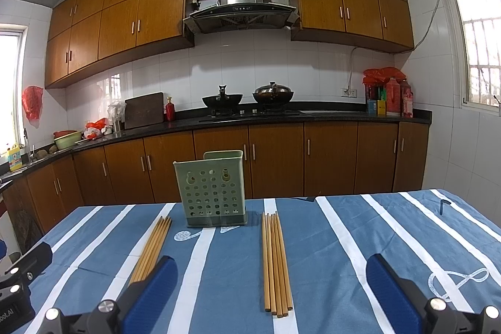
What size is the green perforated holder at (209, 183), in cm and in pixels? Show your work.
Real size: about 15.6 cm
Edges: (207, 152), (212, 226)
Size in the image = sqrt((212 - 207)^2 + (226 - 152)^2) = 74 px
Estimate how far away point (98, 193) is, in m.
1.480
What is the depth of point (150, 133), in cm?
138.5
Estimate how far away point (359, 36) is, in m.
1.481
